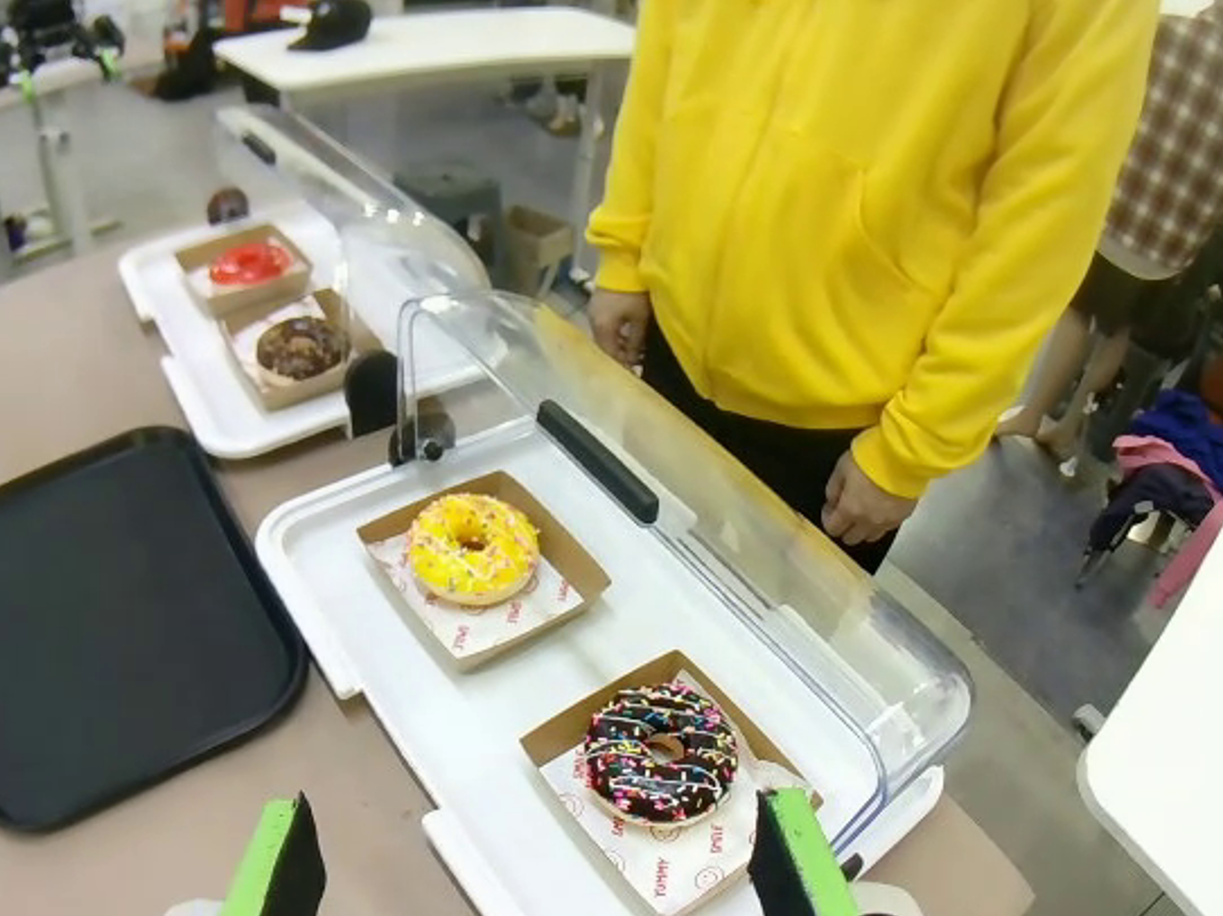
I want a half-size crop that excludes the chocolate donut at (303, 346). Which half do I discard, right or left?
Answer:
left
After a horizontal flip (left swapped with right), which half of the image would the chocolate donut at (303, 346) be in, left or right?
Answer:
right
